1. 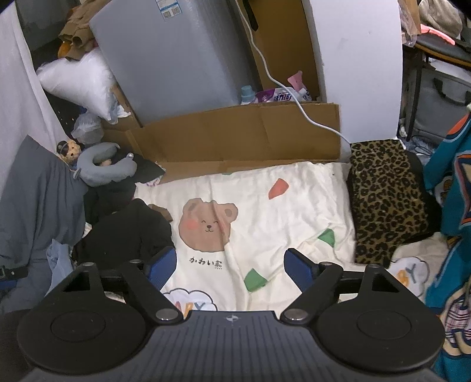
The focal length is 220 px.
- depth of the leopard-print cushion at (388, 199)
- Relative to the camera, the leopard-print cushion at (388, 199) sits at a depth of 43.6 centimeters.
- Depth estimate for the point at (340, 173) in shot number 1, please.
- Along the camera's viewing axis, the point at (340, 173) in shot number 1 is 61.7 centimeters out.
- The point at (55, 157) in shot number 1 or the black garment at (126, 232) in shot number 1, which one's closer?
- Between the black garment at (126, 232) in shot number 1 and the point at (55, 157) in shot number 1, the one that comes first in depth is the black garment at (126, 232) in shot number 1.
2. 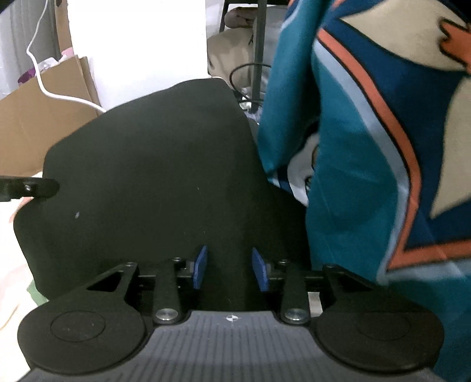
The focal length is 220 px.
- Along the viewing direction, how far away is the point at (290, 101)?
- By my estimate, the point at (290, 101) is 15.6 centimeters from the camera.
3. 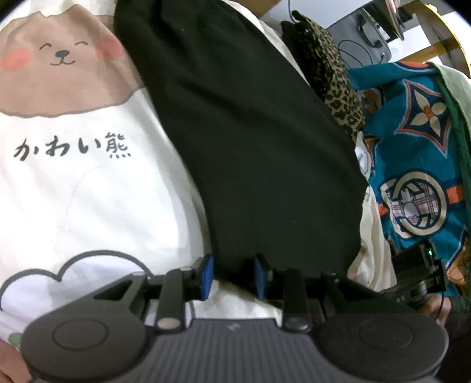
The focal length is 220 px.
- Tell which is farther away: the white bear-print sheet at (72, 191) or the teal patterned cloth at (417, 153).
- Measured from the camera, the farther of the white bear-print sheet at (72, 191) and the teal patterned cloth at (417, 153) is the teal patterned cloth.
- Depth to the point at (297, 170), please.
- The point at (297, 170) is at a depth of 24.3 centimeters.
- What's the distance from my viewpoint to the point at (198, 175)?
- In camera coordinates, the point at (198, 175) has a depth of 17.0 centimeters.
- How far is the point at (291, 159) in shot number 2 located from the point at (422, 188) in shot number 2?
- In the real scene, the point at (291, 159) in shot number 2 and the point at (422, 188) in shot number 2 are separated by 14.4 centimeters, point to point.
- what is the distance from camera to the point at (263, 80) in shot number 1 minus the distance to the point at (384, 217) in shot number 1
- The point at (263, 80) in shot number 1 is farther from the camera than the point at (384, 217) in shot number 1 by 41.6 centimeters.
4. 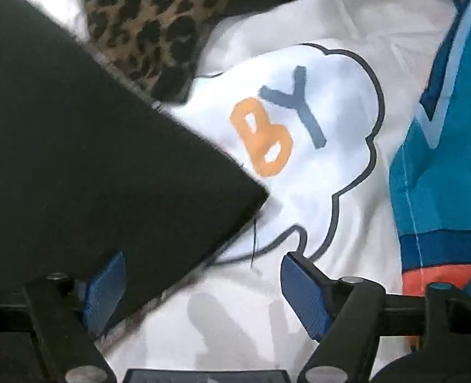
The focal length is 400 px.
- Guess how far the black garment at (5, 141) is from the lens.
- The distance between the lens and the black garment at (5, 141) is 25.8 centimeters.
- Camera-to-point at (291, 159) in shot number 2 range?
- The picture puts the point at (291, 159) in shot number 2 at a depth of 20.6 centimeters.
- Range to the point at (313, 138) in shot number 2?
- Relative to the camera, the point at (313, 138) in shot number 2 sits at a depth of 18.3 centimeters.
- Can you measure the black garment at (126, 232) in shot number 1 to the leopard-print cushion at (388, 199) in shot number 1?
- Between the black garment at (126, 232) in shot number 1 and the leopard-print cushion at (388, 199) in shot number 1, the distance is 73.4 centimeters.
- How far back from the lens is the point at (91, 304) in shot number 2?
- Looking through the camera, the point at (91, 304) in shot number 2 is about 5.3 centimeters away.
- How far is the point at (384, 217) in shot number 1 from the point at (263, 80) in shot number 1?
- The actual distance between the point at (384, 217) in shot number 1 and the point at (263, 80) in shot number 1 is close to 73.5 centimeters.
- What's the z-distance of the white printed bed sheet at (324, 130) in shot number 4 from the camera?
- From the lens, the white printed bed sheet at (324, 130) in shot number 4 is about 23.5 centimeters away.
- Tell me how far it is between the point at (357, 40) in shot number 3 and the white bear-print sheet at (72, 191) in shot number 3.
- The Euclidean distance from the point at (357, 40) in shot number 3 to the white bear-print sheet at (72, 191) in shot number 3 measures 99.6 centimeters.
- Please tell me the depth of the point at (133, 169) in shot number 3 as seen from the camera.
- Measured from the camera, the point at (133, 169) in shot number 3 is 14.6 centimeters away.
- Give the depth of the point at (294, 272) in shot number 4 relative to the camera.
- The point at (294, 272) in shot number 4 has a depth from the camera of 12.1 centimeters.
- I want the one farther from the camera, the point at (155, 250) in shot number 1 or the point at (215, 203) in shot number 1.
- For the point at (155, 250) in shot number 1 versus the point at (215, 203) in shot number 1, the deeper object is the point at (215, 203) in shot number 1.
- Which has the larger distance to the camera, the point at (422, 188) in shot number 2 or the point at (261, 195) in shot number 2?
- Depth comparison of the point at (422, 188) in shot number 2 and the point at (261, 195) in shot number 2: the farther is the point at (261, 195) in shot number 2.
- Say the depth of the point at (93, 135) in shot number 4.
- The z-distance from the camera to the point at (93, 135) in shot number 4 is 24.2 centimeters.
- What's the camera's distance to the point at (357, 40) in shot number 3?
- By my estimate, the point at (357, 40) in shot number 3 is 57.1 centimeters from the camera.
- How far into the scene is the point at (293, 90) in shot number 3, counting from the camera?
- The camera is separated from the point at (293, 90) in shot number 3 by 29.5 centimeters.
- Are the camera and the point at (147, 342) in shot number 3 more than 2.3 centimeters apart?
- Yes.
